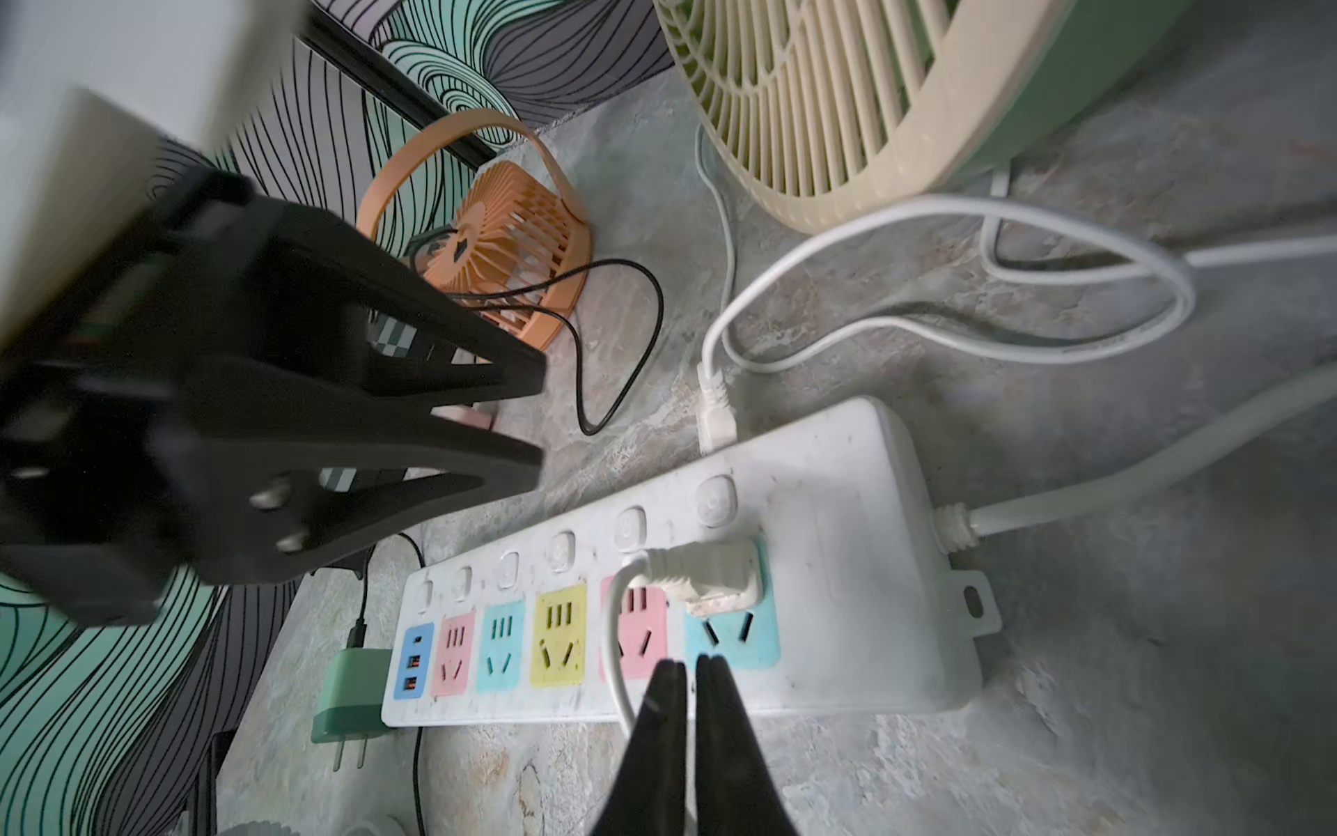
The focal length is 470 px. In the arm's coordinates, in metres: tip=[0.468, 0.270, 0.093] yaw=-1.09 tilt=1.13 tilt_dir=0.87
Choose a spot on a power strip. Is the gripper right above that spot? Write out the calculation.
Power strip: at (856, 637)
Where the gripper would land: (789, 687)
Gap right in the picture ≈ 0.021 m
Gap up in the picture ≈ 0.010 m
Picture right, in the arm's axes = (cos(yaw), sin(yaw)) = (cos(-1.09), sin(-1.09)) = (0.462, -0.887)
Picture up, in the arm's axes = (-sin(yaw), cos(yaw)) = (0.887, 0.462)
Move = gap right · picture right + gap up · picture up = 0.021 · (0.462, -0.887) + 0.010 · (0.887, 0.462) = (0.019, -0.014) m
Goal = tip + move = (0.468, 0.270) + (0.019, -0.014) = (0.487, 0.256) m
Length of the move = √(0.019² + (-0.014)²) = 0.024 m
Lined up (within 0.02 m)? 0.024 ≥ 0.02, so no
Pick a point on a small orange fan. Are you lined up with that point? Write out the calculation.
Small orange fan: at (517, 242)
Where the gripper would land: (789, 687)
Gap right in the picture ≈ -0.149 m
Gap up in the picture ≈ 0.239 m
Picture right, in the arm's axes = (cos(yaw), sin(yaw)) = (cos(-1.09), sin(-1.09)) = (0.462, -0.887)
Picture up, in the arm's axes = (-sin(yaw), cos(yaw)) = (0.887, 0.462)
Move = gap right · picture right + gap up · picture up = -0.149 · (0.462, -0.887) + 0.239 · (0.887, 0.462) = (0.143, 0.243) m
Goal = tip + move = (0.468, 0.270) + (0.143, 0.243) = (0.611, 0.513) m
Length of the move = √(0.143² + 0.243²) = 0.282 m
Lined up (within 0.02 m)? 0.282 ≥ 0.02, so no
